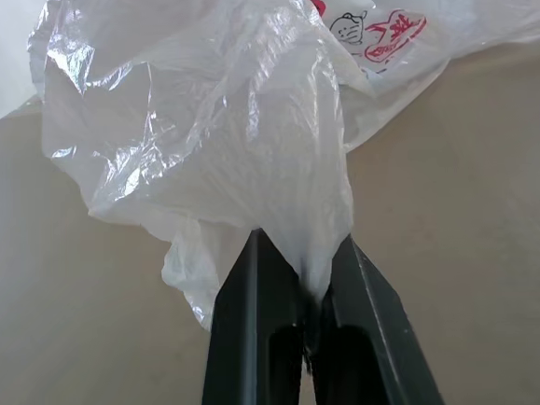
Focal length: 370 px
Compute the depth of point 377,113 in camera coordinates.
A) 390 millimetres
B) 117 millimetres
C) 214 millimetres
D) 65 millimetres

C

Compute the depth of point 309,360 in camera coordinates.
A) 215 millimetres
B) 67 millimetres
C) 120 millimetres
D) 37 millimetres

B

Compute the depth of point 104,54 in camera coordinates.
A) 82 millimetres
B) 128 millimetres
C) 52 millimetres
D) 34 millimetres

B

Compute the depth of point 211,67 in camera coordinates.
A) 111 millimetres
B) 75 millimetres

A

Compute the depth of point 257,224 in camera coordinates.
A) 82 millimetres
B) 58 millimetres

A

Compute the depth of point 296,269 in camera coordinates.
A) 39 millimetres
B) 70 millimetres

B

